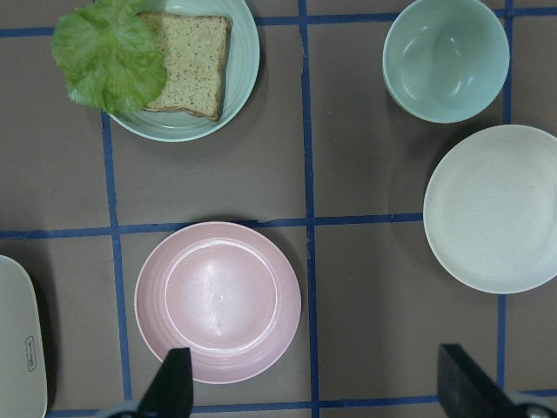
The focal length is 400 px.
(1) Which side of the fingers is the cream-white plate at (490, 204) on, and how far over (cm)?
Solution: 24.3 cm to the right
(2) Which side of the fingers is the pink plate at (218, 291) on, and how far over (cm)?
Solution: 9.5 cm to the left
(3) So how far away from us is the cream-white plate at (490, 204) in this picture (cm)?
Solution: approx. 49.7 cm
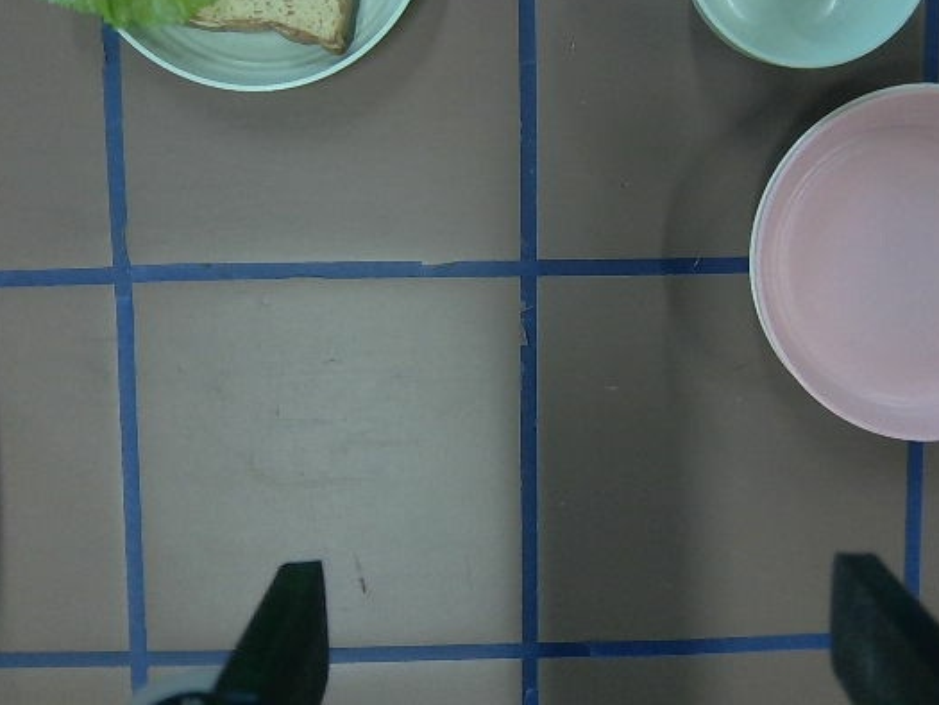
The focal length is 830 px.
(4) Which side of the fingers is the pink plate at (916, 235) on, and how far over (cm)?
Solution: 23.1 cm to the right
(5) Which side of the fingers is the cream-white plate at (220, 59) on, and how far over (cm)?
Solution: 18.1 cm to the left
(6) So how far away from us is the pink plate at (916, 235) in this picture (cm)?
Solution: approx. 50.2 cm
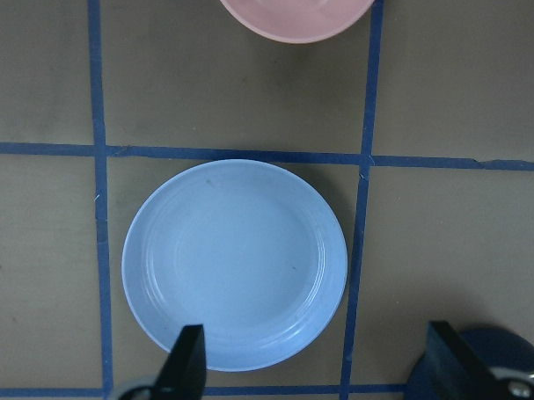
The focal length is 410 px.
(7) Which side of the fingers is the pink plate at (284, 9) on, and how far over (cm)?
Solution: 1.1 cm to the left
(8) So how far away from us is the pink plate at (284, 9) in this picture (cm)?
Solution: approx. 33.8 cm
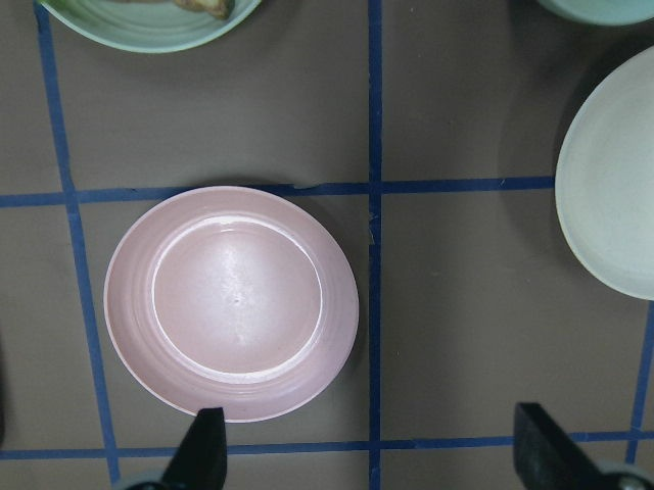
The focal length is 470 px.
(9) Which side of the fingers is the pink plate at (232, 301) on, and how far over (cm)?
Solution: 9.7 cm to the left
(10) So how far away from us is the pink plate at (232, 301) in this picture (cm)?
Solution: approx. 40.3 cm
